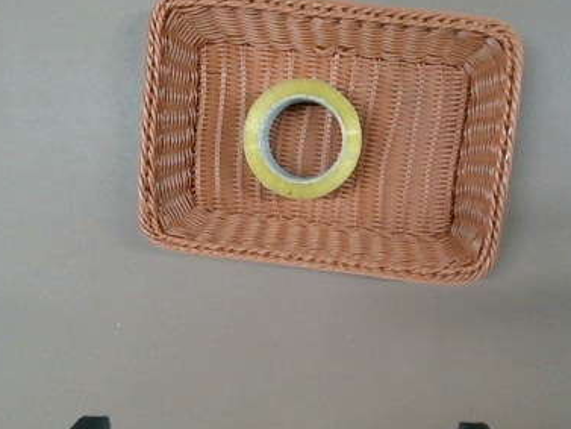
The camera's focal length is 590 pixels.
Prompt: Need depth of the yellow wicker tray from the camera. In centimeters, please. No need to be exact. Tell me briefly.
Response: 59 cm.

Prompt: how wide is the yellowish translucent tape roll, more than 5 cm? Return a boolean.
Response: True

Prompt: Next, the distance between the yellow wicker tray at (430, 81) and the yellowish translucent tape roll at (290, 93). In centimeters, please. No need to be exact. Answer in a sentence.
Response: That's roughly 15 cm.

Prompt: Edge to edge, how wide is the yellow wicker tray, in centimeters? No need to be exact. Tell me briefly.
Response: Close to 25 cm.

